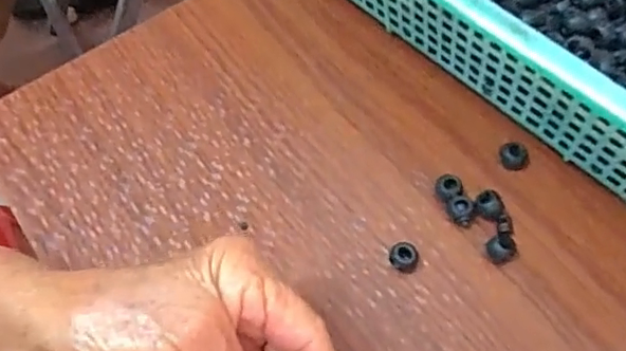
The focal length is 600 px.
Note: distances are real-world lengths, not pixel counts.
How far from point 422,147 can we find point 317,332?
0.552ft

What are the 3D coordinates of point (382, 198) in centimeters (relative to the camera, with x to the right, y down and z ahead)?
(4.1, 1.3, 35.3)

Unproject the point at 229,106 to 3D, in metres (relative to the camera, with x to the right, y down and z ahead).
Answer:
(-0.053, -0.044, 0.384)

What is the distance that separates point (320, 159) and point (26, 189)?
0.578ft

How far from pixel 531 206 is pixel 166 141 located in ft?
0.728

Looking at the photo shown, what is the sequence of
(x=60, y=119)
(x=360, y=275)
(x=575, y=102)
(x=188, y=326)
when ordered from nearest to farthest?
(x=188, y=326), (x=575, y=102), (x=360, y=275), (x=60, y=119)

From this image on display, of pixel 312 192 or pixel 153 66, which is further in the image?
pixel 153 66

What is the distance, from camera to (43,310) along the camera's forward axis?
0.735ft

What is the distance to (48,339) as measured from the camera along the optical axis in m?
0.224

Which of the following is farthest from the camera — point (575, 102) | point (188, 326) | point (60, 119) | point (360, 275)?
point (60, 119)

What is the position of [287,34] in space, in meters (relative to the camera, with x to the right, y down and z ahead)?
(-0.018, -0.097, 0.412)

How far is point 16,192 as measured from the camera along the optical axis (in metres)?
0.361

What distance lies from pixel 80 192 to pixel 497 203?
24.1 centimetres

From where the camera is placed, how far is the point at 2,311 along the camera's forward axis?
0.234 m

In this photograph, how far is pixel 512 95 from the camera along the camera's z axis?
343mm

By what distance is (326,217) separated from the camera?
0.349m

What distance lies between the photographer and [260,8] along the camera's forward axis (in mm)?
420

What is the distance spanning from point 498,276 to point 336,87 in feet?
0.509

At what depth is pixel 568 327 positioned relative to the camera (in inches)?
12.66

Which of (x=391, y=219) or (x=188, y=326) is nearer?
(x=188, y=326)

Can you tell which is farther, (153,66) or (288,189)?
(153,66)

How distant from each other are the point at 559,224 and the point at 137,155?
0.830ft

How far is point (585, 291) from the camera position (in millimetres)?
331
